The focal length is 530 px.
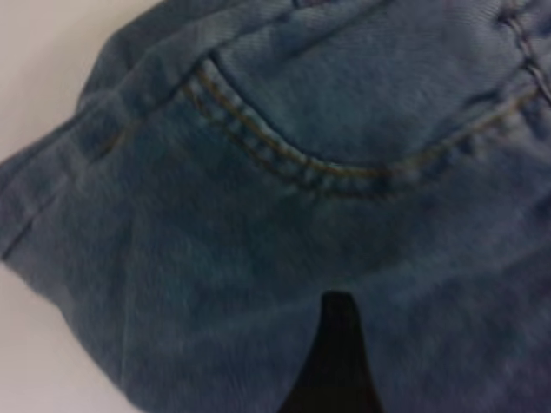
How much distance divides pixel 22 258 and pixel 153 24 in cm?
11.9

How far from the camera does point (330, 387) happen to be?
8.6 cm

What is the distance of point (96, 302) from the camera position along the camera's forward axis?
22.7 centimetres

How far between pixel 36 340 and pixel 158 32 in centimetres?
14.7

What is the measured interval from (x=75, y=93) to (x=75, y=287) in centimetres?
8.8

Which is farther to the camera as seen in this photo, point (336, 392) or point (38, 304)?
point (38, 304)

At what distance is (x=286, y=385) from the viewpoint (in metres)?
0.213

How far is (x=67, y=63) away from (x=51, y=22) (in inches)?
0.82

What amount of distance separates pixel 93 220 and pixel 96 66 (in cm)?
7.2

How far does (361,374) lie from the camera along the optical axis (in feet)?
0.297

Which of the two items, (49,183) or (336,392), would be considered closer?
(336,392)

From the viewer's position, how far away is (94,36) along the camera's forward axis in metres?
0.249

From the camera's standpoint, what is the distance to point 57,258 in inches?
9.02

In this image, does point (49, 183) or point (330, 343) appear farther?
point (49, 183)

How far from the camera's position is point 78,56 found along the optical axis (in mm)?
247

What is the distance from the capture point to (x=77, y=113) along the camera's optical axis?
24.2 centimetres

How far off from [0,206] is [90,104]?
0.059 metres

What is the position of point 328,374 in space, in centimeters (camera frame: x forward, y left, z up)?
(9.0, -0.9, -2.8)

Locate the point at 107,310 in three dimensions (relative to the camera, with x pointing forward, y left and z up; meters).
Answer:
(0.226, 0.071, -0.044)

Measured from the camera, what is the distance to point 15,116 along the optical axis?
0.798ft

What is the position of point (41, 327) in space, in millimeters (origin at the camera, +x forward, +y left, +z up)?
(233, 101, -53)
